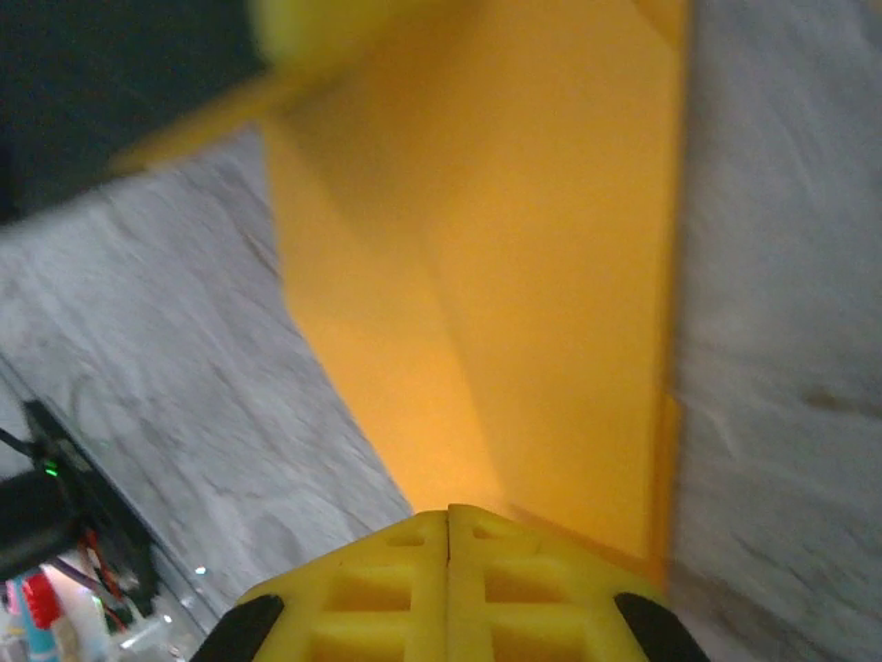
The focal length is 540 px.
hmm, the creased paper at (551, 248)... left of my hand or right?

Right.

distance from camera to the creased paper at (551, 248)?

Roughly 8.5 centimeters.

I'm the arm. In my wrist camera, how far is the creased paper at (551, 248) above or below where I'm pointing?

Up by 4.7 centimeters.

